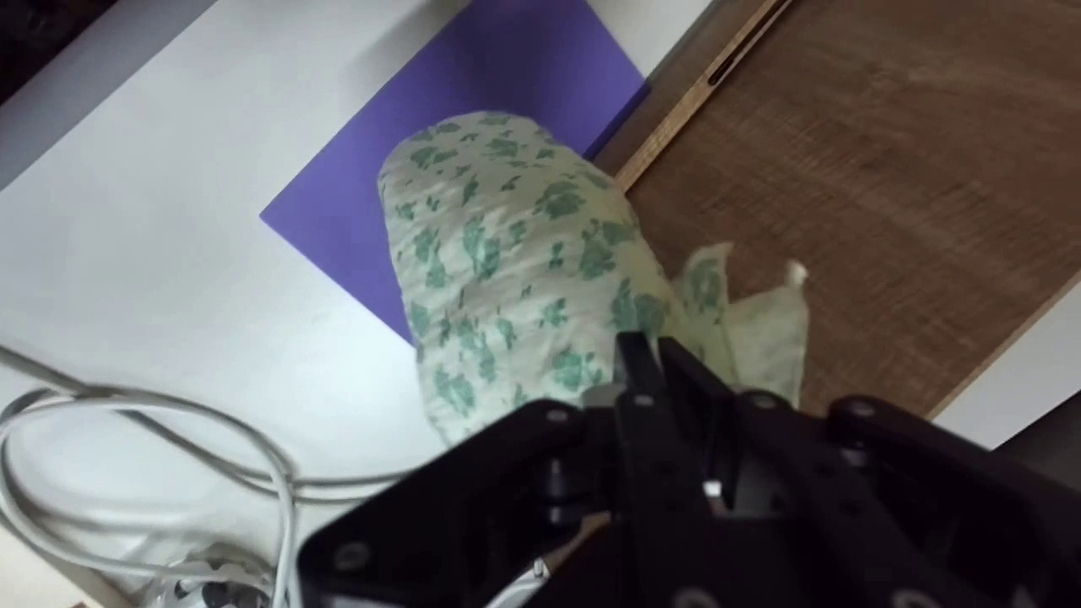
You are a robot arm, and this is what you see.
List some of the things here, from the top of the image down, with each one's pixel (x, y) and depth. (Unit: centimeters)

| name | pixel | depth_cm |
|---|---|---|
| purple paper sheet | [553, 63] | 42.4 |
| brown wooden tray | [921, 159] | 28.3 |

